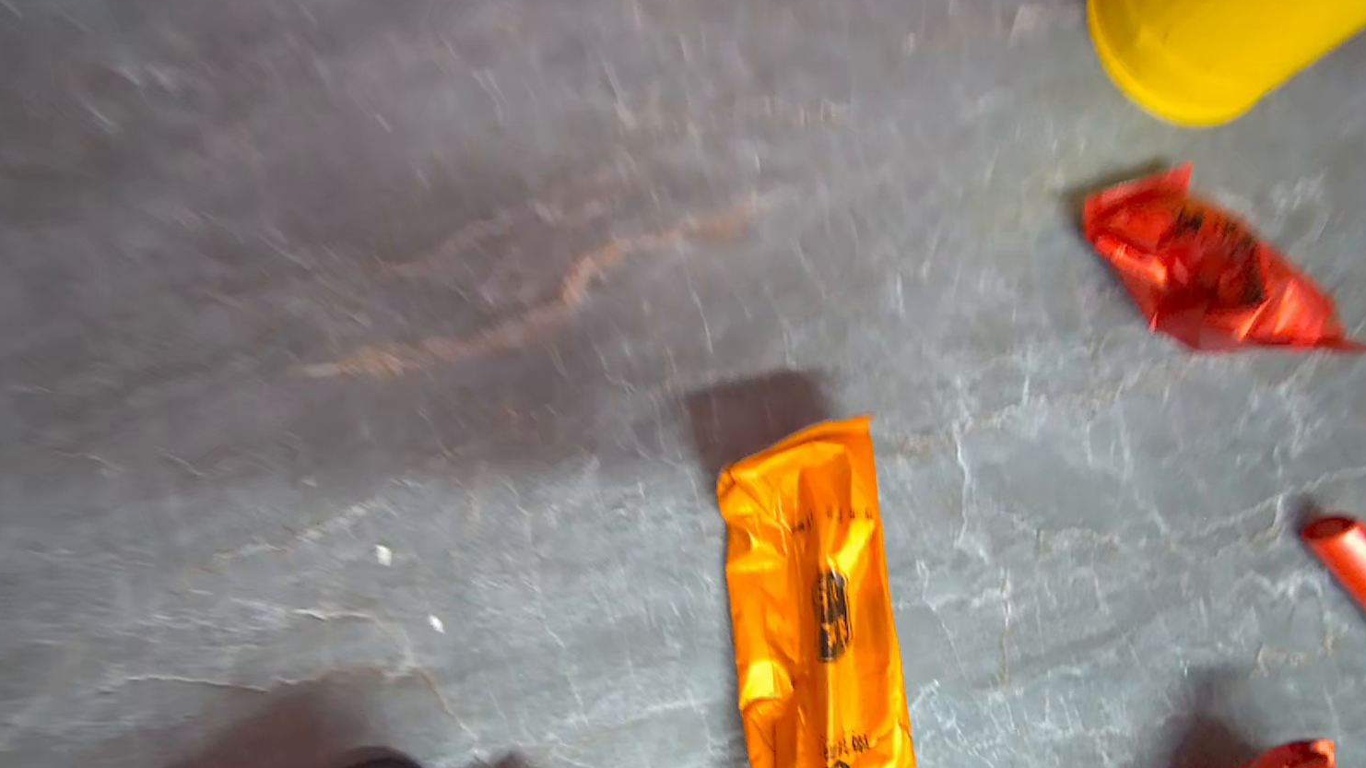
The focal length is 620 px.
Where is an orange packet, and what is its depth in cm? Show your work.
Position in the image: (820, 664)
Endpoints: (735, 655), (894, 632)
Span in the image = √((894 − 735)² + (655 − 632)²) = 161 px
Physical span ≈ 5.3 cm
Distance from the camera = focal length × physical span / span in the image = 620 × 5.3 / 161 = 20.4 cm
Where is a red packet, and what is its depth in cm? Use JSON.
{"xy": [1214, 288], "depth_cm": 22.2}
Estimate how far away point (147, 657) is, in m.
0.207
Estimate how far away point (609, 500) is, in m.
0.226
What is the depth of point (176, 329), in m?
0.218
